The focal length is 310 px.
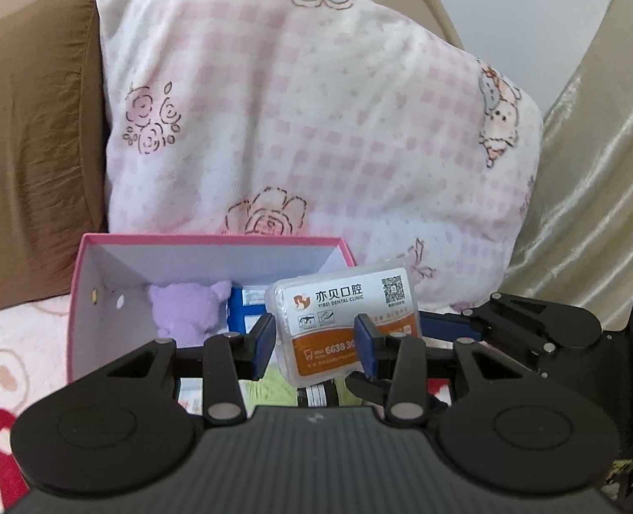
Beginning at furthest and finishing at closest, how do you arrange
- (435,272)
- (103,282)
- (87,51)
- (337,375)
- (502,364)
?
(435,272), (103,282), (87,51), (337,375), (502,364)

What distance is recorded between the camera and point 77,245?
0.872 ft

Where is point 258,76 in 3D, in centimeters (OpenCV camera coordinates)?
(-5.3, -16.4, 24.7)

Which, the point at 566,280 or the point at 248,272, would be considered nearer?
the point at 248,272

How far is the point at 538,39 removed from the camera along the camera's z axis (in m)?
0.40

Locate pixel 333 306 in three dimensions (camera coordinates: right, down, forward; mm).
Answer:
(9, 26, 165)

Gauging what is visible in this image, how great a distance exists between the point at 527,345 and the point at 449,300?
0.34m

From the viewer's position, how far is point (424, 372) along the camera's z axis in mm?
78

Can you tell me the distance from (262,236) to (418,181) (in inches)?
7.81

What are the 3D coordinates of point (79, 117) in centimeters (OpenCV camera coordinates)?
(-23.7, -13.8, 21.9)

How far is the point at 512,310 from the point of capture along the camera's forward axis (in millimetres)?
175

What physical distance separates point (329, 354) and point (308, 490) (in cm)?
11.7

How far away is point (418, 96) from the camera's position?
299 mm

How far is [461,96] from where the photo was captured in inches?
12.29

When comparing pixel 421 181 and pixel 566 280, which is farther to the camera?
pixel 566 280

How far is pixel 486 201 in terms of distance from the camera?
0.40 metres

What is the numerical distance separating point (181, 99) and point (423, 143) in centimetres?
26.6

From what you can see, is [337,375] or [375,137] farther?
[375,137]

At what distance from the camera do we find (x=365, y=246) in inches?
15.25

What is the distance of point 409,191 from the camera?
0.37 m

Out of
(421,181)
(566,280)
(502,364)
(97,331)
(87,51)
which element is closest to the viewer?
(502,364)

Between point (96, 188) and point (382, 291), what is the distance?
31.4 cm

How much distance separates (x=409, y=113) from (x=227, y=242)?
0.791 feet
